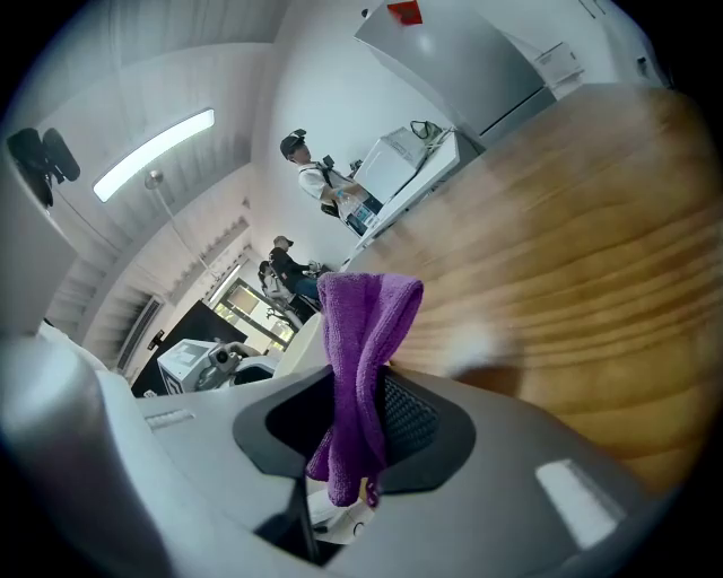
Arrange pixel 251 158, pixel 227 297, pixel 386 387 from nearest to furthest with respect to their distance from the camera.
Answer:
pixel 386 387 → pixel 251 158 → pixel 227 297

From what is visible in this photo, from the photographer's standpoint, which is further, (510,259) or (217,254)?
(217,254)

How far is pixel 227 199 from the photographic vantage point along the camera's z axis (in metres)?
2.547

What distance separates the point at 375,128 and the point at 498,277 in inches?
73.87

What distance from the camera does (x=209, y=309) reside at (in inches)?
60.35

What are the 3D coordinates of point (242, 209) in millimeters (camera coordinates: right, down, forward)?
(-2627, -1671, 3223)

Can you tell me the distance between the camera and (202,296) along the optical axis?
366.5cm

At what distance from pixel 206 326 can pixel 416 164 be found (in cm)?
235.7

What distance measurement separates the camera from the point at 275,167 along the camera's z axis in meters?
2.114

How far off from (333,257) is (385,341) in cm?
317.6

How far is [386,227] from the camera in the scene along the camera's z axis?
2.339 feet

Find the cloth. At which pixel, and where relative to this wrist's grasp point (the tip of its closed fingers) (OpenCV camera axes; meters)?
[359,350], offset (0.008, -0.015, -0.016)

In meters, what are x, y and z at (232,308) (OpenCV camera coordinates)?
(-3.637, 0.741, 4.202)

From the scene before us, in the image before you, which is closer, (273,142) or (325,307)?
(325,307)

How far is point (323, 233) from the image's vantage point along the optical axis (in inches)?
109.52

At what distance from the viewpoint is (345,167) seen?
1.761m

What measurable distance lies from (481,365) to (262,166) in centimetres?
324.6

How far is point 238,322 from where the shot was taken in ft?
13.835
